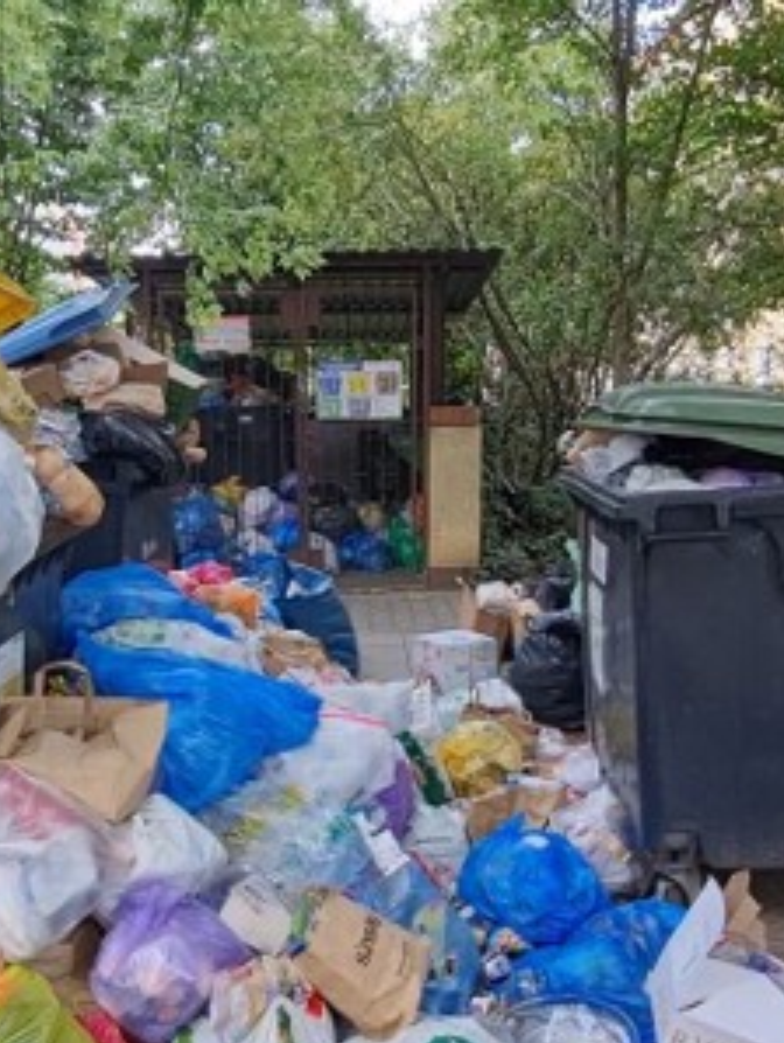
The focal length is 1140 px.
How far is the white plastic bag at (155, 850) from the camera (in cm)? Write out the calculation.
Edge pixels: (110, 857), (229, 858)
True size ~ 22.9 cm
Size in pixels = sqrt((229 - 110)**2 + (858 - 857)**2) = 119 px
Depth = focal length * true size / size in pixels = 1140 * 22.9 / 119 = 219.4 cm
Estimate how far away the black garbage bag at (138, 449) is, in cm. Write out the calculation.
Edge pixels: (83, 450), (183, 451)
True size ~ 31.1 cm
Size in pixels = sqrt((183 - 83)**2 + (451 - 450)**2) = 100 px
Depth = focal length * true size / size in pixels = 1140 * 31.1 / 100 = 354.5 cm
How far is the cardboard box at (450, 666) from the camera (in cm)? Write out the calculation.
Edge pixels: (412, 661), (499, 661)
True size ~ 35.2 cm
Size in pixels = 499 - 412 = 87 px
Depth = focal length * true size / size in pixels = 1140 * 35.2 / 87 = 461.2 cm
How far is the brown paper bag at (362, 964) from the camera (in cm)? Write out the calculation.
Edge pixels: (302, 936), (421, 1003)
True size ~ 25.7 cm
Size in pixels = sqrt((421 - 302)**2 + (1003 - 936)**2) = 137 px
Depth = focal length * true size / size in pixels = 1140 * 25.7 / 137 = 213.9 cm
